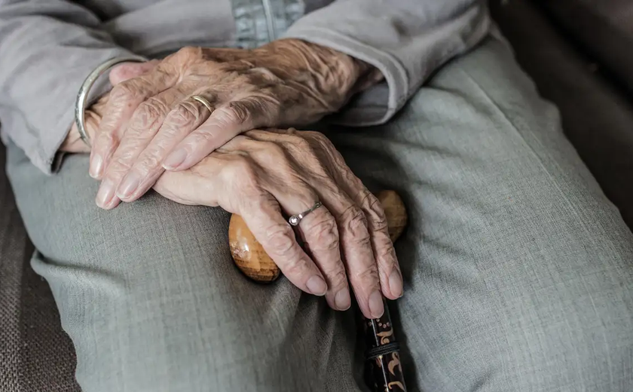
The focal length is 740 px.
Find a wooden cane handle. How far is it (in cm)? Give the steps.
Position in the image: (266, 264)
Endpoints: (233, 257), (405, 210)
Size in the image = √((405 - 233)² + (257 - 210)²) = 178 px
Actual size ≈ 11.3 cm
Depth = focal length × actual size / size in the image = 740 × 11.3 / 178 = 47.0 cm
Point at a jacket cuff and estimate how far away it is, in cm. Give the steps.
Position in the image: (371, 97)
Endpoints: (296, 25), (394, 112)
Size in the image = √((394 - 296)² + (112 - 25)²) = 131 px
Actual size ≈ 10.2 cm
Depth = focal length × actual size / size in the image = 740 × 10.2 / 131 = 57.6 cm
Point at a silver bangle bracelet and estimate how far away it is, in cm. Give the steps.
Position in the image: (87, 88)
Endpoints: (75, 123), (117, 57)
Size in the image = √((117 - 75)² + (123 - 57)²) = 78 px
Actual size ≈ 5.5 cm
Depth = focal length × actual size / size in the image = 740 × 5.5 / 78 = 52.2 cm
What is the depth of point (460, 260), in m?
0.498
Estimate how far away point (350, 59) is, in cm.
58.2
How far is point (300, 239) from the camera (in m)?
0.474
